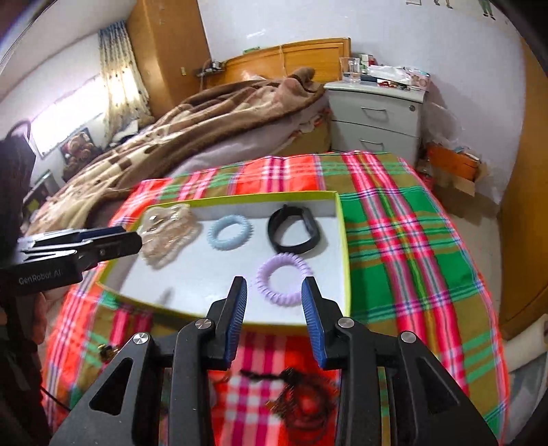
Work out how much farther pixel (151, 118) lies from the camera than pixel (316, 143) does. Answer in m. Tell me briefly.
The gap is 1.045 m.
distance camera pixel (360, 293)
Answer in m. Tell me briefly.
Approximately 0.171 m.
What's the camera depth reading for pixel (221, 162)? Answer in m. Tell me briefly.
It's 0.579 m away.
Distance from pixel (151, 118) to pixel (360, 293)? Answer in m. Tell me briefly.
Around 2.608 m.
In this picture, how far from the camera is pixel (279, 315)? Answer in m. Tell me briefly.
Somewhere near 0.169 m.
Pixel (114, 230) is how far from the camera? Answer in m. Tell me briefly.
The depth is 0.170 m.
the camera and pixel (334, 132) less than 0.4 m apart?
no
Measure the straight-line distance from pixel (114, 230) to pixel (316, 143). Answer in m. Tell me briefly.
Straight line: 0.831 m.
